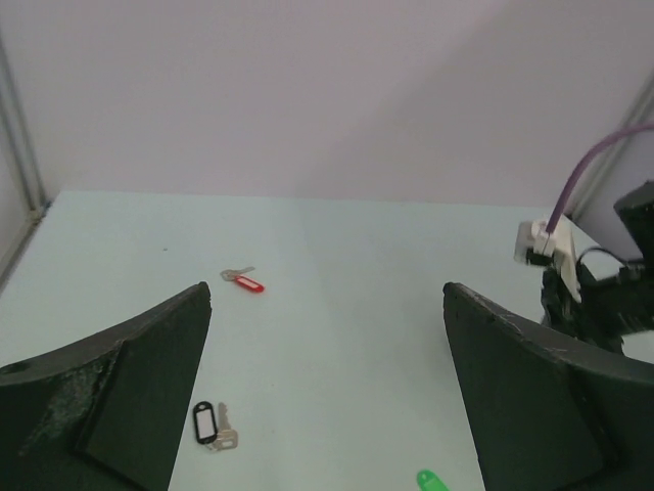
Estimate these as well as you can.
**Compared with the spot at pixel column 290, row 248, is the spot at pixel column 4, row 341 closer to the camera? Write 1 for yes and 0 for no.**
1

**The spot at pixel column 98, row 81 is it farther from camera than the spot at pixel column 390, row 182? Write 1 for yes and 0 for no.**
0

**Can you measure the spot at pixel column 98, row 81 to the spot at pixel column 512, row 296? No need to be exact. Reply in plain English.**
Roughly 30 inches.

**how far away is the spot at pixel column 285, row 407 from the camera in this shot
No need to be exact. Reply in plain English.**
The depth is 18 inches.

